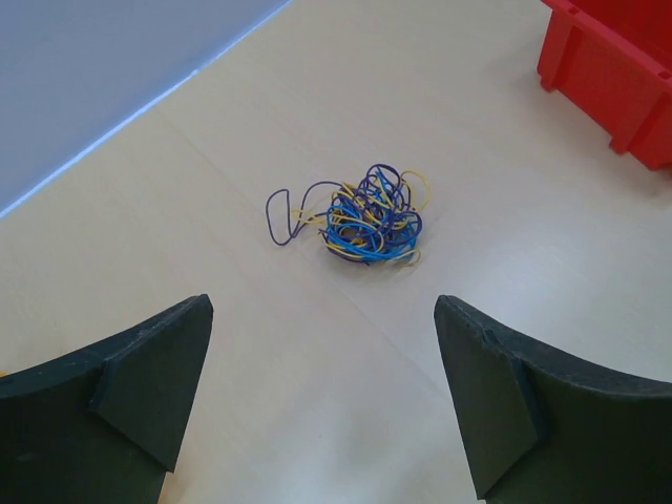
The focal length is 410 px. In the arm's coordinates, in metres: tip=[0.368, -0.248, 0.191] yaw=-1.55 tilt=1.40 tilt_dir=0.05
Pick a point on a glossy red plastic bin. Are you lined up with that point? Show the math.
Glossy red plastic bin: at (607, 47)
Going straight down, the gripper lands at: (379, 392)
Gap right in the picture ≈ 0.191 m
Gap up in the picture ≈ 0.220 m
Picture right, in the arm's axes = (cos(yaw), sin(yaw)) = (cos(-1.55), sin(-1.55)) = (0.021, -1.000)
Picture up, in the arm's axes = (-sin(yaw), cos(yaw)) = (1.000, 0.021)
Move = gap right × picture right + gap up × picture up = 0.191 × (0.021, -1.000) + 0.220 × (1.000, 0.021) = (0.224, -0.186) m
Goal = tip + move = (0.368, -0.248) + (0.224, -0.186) = (0.592, -0.434) m
Length of the move = √(0.224² + (-0.186)²) = 0.291 m
Lined up (within 0.02 m)? 0.291 ≥ 0.02, so no
